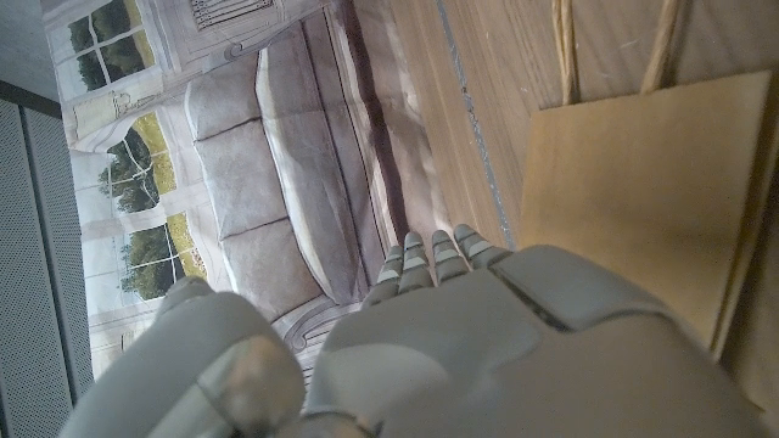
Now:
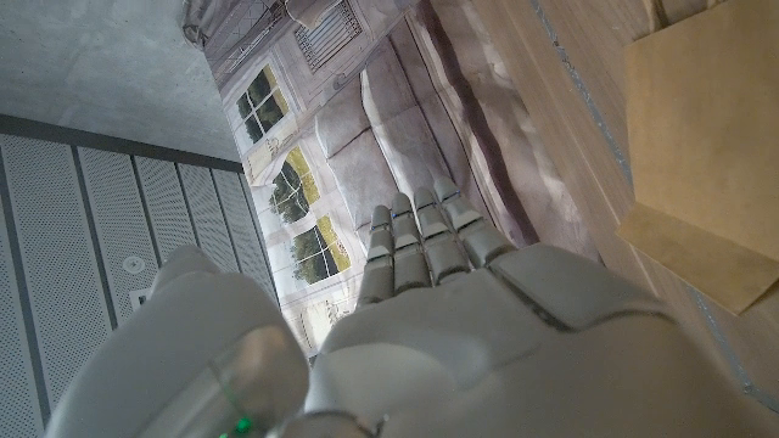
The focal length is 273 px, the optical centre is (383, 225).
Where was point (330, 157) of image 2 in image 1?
[200, 140]
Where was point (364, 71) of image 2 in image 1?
[265, 50]
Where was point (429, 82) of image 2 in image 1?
[339, 89]
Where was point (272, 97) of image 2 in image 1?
[130, 38]
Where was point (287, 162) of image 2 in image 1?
[135, 130]
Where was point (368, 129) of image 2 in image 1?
[257, 119]
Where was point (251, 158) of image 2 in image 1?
[79, 110]
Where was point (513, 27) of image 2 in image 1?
[428, 61]
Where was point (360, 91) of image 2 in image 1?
[256, 72]
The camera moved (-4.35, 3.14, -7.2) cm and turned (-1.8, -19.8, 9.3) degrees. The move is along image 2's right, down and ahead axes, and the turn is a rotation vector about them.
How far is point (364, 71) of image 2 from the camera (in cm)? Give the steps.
Same point in image 1: (265, 50)
Lens distortion: small, but non-square pixels can throw off triangulation
Depth by eye: about 67.1 cm
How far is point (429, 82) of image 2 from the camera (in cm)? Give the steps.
Same point in image 1: (339, 89)
Lens distortion: small, but non-square pixels can throw off triangulation
Depth by eye: about 62.5 cm
